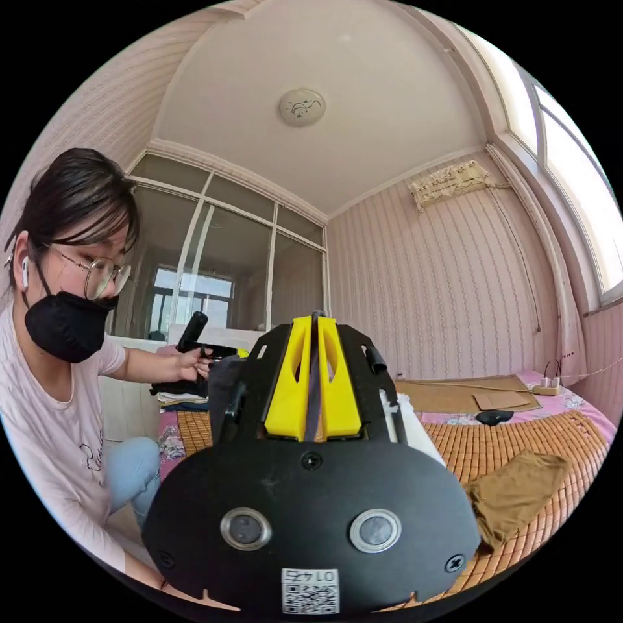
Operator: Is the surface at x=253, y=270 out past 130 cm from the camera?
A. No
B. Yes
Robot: B
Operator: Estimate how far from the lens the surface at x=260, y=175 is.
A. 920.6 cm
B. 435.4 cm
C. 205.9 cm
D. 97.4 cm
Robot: C
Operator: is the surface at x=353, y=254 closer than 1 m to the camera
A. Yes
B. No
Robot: B
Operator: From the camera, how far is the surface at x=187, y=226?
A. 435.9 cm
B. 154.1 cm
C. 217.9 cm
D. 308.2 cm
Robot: B
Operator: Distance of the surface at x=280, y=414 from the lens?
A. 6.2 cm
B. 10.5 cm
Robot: A
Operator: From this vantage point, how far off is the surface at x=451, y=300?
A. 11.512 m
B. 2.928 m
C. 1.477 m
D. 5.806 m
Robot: C
